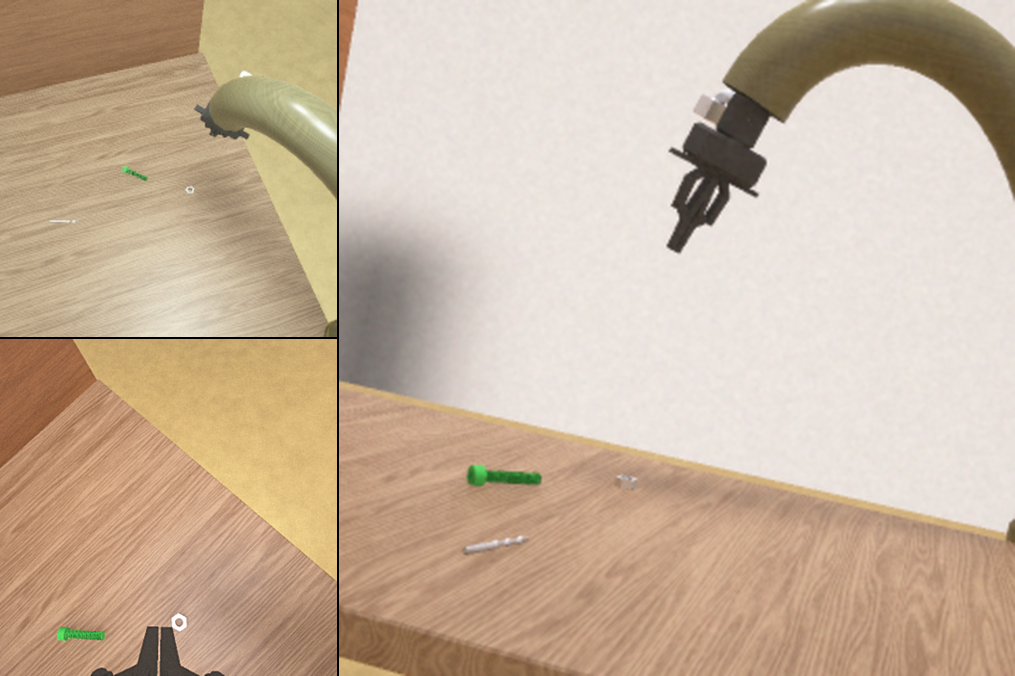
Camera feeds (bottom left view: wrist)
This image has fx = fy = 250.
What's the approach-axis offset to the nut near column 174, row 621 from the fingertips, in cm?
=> Estimated 22.3 centimeters.
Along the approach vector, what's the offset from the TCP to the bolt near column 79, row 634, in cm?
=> 24.1 centimeters.
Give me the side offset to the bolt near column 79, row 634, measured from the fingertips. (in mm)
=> Roughly 123 millimeters left for the bolt near column 79, row 634.
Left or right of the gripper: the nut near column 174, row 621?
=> Pretty sure it's right.
